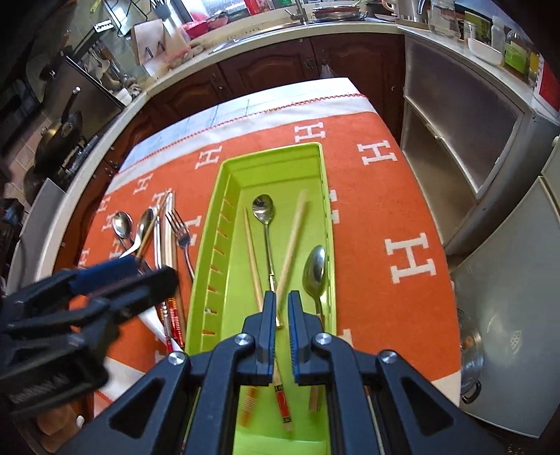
<question>Which one is closer to the lens, the surface at column 104, row 191 or the surface at column 393, row 344, in this image? Return JSON.</question>
<answer>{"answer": "surface at column 393, row 344"}</answer>
<question>Give me the range from the camera to the surface at column 411, row 216. Answer in centimeters. Return JSON.</question>
<answer>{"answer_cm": 19.3}</answer>
<question>Which lies at a shorter distance from the camera: the surface at column 198, row 125 or the surface at column 117, row 231? Return JSON.</question>
<answer>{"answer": "surface at column 117, row 231"}</answer>
<question>Roughly how much farther back than the surface at column 256, row 373 is the surface at column 317, row 132? Answer in centimeters. Return JSON.</question>
<answer>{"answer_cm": 22.6}</answer>
